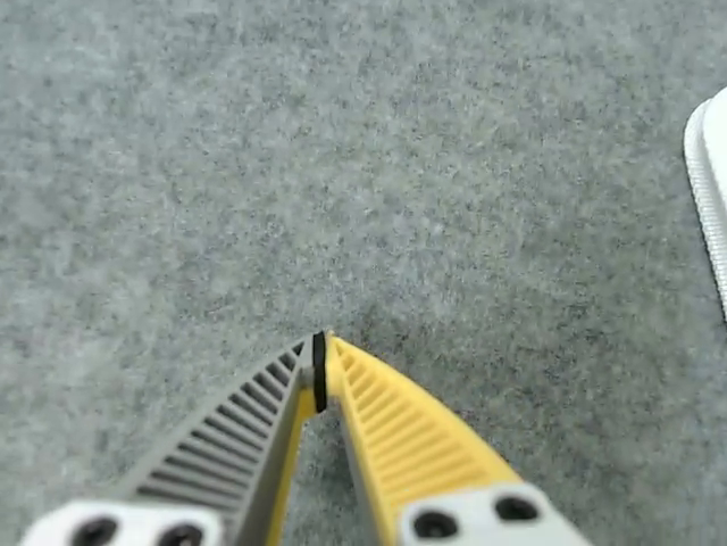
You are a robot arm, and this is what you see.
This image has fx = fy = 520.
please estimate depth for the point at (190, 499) 7.8 centimetres
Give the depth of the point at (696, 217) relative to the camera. 16.8 centimetres
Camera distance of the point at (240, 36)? 16.4 centimetres
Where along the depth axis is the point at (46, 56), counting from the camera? 15.6 centimetres
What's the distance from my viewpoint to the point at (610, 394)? 15.2 centimetres
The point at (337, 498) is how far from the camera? 13.8 centimetres
